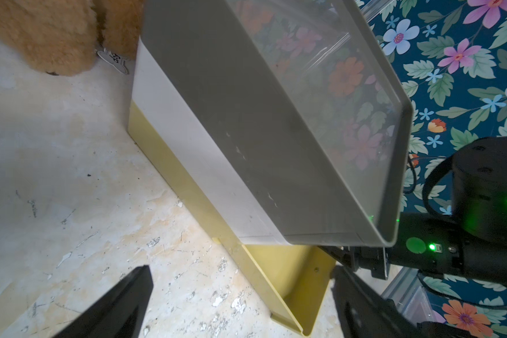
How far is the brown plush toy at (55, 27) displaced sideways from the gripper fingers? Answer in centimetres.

Estimate: 17.1 cm left.

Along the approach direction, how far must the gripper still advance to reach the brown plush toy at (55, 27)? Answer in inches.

Roughly 5.7 in ahead of the tips.

